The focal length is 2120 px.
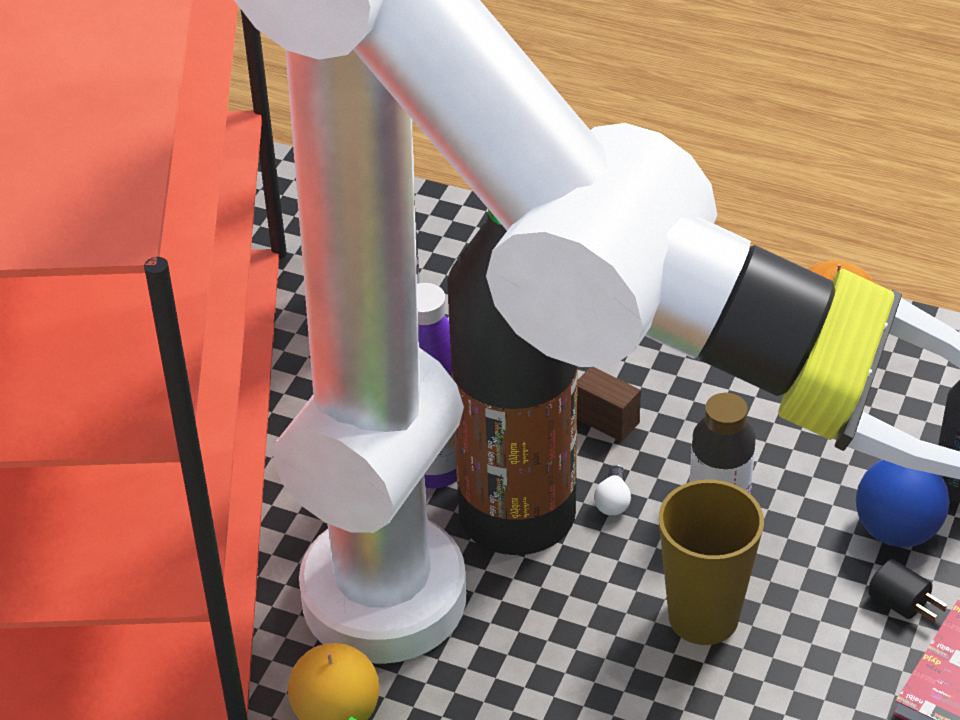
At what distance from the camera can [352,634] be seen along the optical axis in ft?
4.825

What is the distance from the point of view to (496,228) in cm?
137.7

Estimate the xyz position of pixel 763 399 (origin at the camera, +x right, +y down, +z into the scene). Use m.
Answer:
(0.222, 0.031, 1.665)

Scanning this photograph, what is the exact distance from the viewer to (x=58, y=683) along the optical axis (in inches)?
58.27

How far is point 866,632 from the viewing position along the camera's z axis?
1.500m

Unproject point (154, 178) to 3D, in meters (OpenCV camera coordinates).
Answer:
(-0.180, -0.100, 1.172)

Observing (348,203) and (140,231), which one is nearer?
(140,231)

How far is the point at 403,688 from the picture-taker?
147.6cm

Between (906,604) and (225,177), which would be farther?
(225,177)

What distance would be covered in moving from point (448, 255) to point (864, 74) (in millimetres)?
1599

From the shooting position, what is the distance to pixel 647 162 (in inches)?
43.91

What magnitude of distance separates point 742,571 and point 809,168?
1718mm

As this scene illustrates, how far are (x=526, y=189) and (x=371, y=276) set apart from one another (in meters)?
0.186

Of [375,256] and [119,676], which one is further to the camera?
[119,676]

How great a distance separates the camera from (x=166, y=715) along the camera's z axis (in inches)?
57.41

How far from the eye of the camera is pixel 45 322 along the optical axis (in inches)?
51.50

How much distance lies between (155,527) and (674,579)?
354mm

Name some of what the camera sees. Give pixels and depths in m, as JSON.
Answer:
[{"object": "bulb", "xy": [613, 493], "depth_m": 1.566}, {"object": "ball", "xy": [901, 504], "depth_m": 1.510}]
